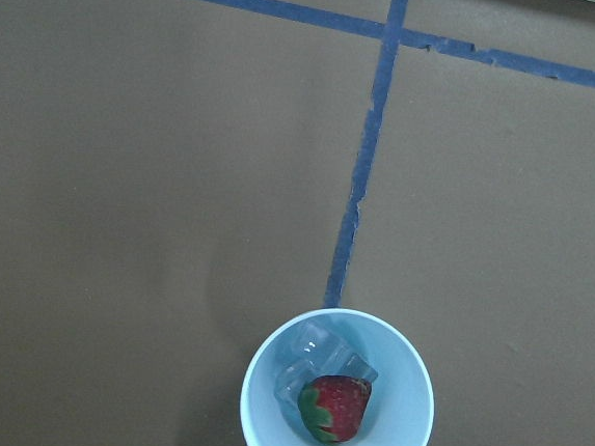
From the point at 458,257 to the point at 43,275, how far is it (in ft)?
0.78

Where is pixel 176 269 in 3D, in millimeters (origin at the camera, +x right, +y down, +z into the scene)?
(-69, 26, 275)

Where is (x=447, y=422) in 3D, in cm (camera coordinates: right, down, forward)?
(8.5, 11.3, 27.2)

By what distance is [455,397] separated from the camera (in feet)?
0.90

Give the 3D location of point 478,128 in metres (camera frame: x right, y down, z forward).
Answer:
(0.105, -0.055, 0.283)

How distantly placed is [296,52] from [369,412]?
203 mm

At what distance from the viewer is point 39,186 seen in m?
0.28

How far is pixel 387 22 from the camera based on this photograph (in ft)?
0.94

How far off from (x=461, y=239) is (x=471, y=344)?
61 millimetres

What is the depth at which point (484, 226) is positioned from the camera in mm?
280

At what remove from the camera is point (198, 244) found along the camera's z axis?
0.906 feet

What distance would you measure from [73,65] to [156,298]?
0.14 meters

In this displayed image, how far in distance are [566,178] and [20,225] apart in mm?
316

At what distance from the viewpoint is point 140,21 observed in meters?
0.28

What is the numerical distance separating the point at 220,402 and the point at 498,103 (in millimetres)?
236

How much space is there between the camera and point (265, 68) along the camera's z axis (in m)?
0.28

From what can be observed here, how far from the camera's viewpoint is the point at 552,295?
0.913 feet

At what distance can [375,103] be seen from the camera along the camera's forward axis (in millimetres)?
283
